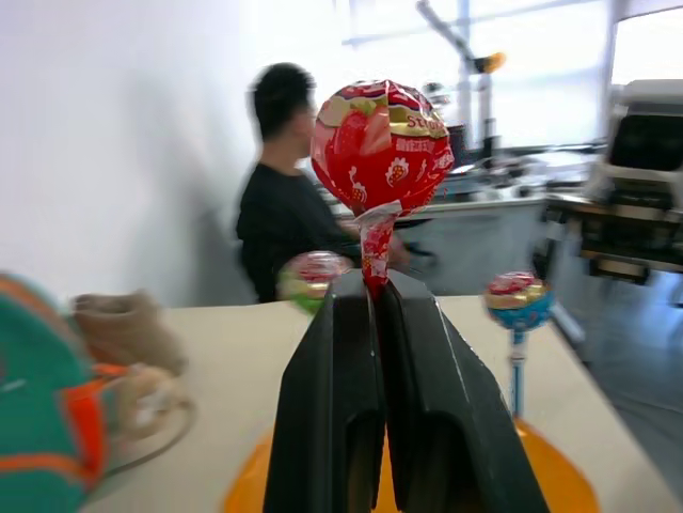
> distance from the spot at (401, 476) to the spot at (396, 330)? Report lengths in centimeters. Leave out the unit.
2.3
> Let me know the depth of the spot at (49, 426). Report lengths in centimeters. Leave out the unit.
38.8
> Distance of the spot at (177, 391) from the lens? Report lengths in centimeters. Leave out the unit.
47.0
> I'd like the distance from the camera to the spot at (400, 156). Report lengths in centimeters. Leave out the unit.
8.3
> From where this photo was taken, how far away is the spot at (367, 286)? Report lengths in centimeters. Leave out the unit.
8.6
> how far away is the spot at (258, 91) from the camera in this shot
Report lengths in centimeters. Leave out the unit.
108.5
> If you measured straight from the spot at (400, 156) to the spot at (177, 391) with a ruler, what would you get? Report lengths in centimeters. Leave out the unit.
46.7
